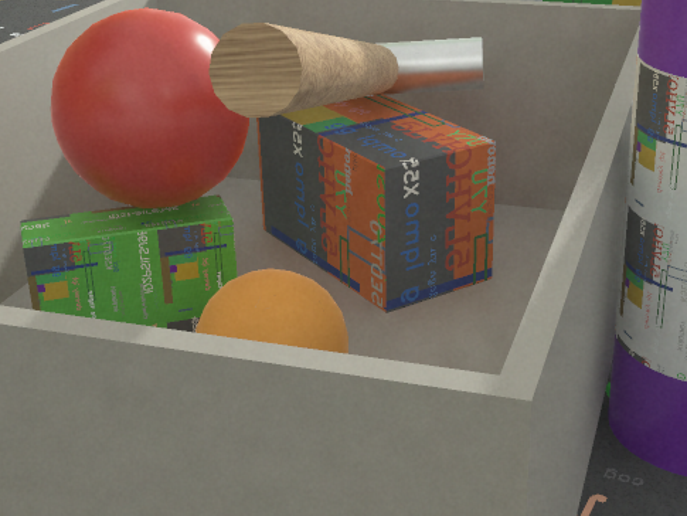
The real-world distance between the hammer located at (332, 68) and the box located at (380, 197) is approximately 17.1 cm.
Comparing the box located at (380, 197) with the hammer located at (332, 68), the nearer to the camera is the hammer.
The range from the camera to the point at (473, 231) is 54.8 cm.
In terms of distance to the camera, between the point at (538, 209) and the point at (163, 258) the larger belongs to the point at (538, 209).
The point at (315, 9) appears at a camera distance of 64.3 cm.
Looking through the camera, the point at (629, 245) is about 41.1 cm away.
